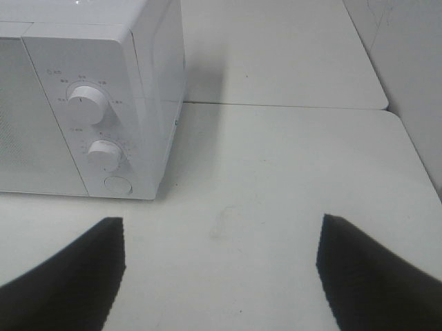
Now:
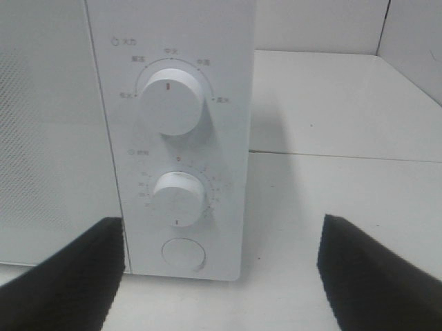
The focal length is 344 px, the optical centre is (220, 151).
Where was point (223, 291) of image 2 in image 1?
[148, 205]
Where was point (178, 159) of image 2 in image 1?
[101, 133]
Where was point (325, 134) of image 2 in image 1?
[256, 84]
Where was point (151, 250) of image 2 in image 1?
[98, 183]
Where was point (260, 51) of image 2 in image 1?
out of view
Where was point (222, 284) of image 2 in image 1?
[148, 201]
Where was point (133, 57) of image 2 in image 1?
[61, 80]
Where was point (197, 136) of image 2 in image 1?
[109, 121]
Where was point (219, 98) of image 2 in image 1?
[116, 101]
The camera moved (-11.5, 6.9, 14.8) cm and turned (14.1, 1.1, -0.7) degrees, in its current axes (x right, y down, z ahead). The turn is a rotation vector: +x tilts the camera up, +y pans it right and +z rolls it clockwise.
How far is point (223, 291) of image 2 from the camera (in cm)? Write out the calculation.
Match in image 1: (148, 205)
Lens distortion: small
Without the rotation = (148, 205) rotated by (-14.1, -1.1, 0.7) degrees = (134, 297)
Parallax in x = 134 - 223 = -89 px
Pixels from centre = 134 - 220 = -86 px
Depth = (focal length * move right - pixels from centre * move ahead) / parallax = (344 * (-11.5) - (-86) * 14.8) / (-89) = (-3956 - (-1272.8)) / (-89) = -2683.2 / (-89) = 30.1 cm
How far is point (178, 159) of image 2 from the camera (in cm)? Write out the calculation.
Match in image 1: (101, 133)
Lens distortion: small
Without the rotation = (101, 133) rotated by (-14.1, -1.1, 0.7) degrees = (91, 217)
Parallax in x = 91 - 178 = -87 px
Pixels from centre = 91 - 220 = -129 px
Depth = (focal length * move right - pixels from centre * move ahead) / parallax = (344 * (-11.5) - (-129) * 14.8) / (-87) = (-3956 - (-1909.2)) / (-87) = -2046.8 / (-87) = 23.5 cm
